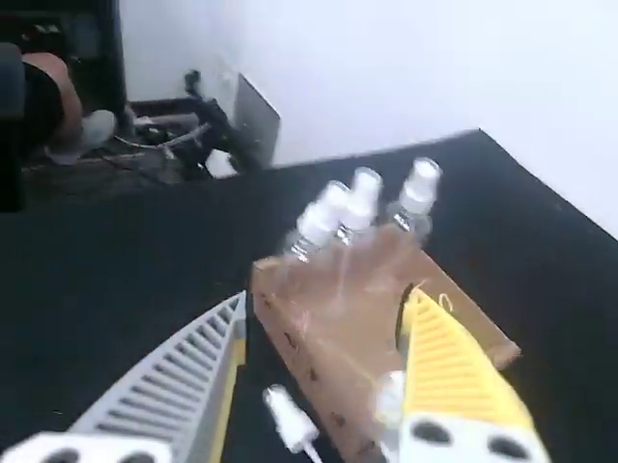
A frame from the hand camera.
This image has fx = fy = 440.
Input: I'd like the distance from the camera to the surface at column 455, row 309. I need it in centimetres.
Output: 38.9 centimetres
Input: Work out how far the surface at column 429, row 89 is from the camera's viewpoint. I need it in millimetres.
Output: 758 millimetres
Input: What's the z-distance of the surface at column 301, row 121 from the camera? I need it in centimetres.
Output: 110.7 centimetres
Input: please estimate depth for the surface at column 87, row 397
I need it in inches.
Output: 12.3 inches
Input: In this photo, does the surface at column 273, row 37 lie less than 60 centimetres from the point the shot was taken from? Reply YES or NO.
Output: NO
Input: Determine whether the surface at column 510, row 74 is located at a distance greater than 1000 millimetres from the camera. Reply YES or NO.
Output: NO
